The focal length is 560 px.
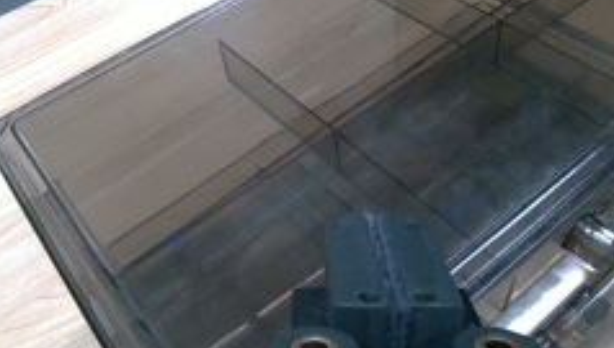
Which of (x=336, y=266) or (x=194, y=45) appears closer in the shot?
(x=336, y=266)

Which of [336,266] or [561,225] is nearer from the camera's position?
[336,266]

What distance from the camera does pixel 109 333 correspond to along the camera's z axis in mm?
115

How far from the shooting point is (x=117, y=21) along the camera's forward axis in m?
0.38

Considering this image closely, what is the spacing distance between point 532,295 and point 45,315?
20.1 cm

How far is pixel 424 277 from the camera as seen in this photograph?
0.276 ft

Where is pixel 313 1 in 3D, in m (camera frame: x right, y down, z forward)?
(0.002, -0.061, 0.207)

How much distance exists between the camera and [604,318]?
0.670 feet

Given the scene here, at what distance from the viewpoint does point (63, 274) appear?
12.6 cm

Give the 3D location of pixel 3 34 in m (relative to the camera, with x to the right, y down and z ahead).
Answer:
(-0.201, -0.092, 0.383)

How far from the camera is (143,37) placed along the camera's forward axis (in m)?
0.36

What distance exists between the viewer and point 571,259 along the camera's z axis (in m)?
0.13

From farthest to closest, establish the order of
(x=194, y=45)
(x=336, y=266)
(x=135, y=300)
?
(x=194, y=45) → (x=135, y=300) → (x=336, y=266)

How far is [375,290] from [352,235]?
17 mm

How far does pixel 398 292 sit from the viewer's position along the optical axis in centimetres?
8.1

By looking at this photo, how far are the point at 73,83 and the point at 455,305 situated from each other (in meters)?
0.14

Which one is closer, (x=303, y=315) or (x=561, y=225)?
(x=303, y=315)

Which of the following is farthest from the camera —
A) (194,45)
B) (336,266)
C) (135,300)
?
(194,45)

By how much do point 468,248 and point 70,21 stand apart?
1.147 ft

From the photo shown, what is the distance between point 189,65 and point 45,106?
0.05m

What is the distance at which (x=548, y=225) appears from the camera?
0.12 m

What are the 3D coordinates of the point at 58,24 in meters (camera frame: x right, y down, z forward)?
(-0.165, -0.098, 0.383)

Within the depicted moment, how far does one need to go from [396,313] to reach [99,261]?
0.258ft
